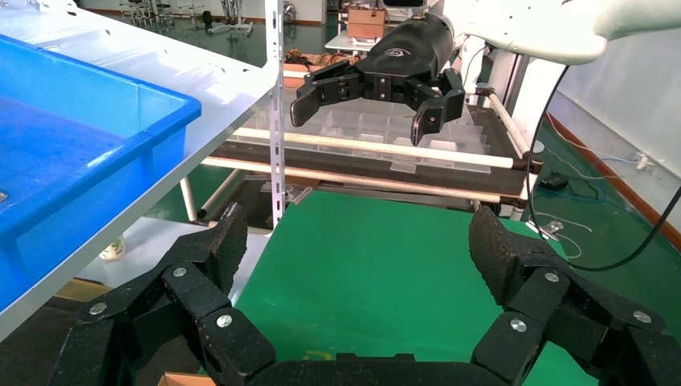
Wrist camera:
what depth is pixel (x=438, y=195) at 38.9 inches
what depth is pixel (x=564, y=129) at 120.0 inches
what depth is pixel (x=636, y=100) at 91.1 inches
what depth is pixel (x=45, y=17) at 23.1 inches
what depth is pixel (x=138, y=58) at 22.1 inches
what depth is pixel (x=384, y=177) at 38.6 inches
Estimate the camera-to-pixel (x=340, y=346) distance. 19.4 inches
